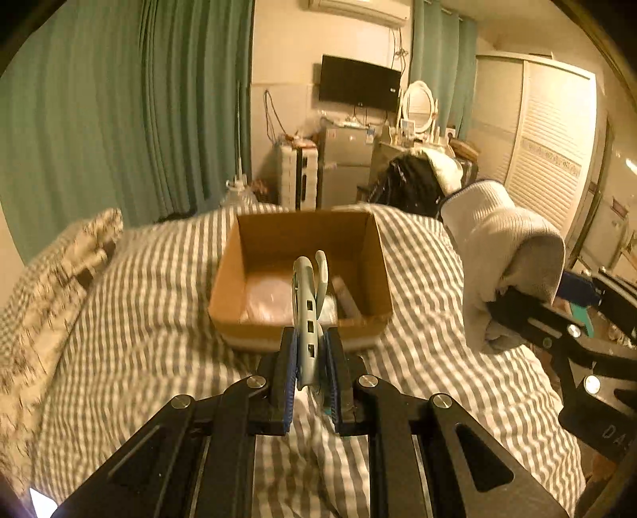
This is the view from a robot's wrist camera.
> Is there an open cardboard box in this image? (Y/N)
Y.
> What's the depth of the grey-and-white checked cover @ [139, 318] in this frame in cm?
31.2
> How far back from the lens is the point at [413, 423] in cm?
6.1
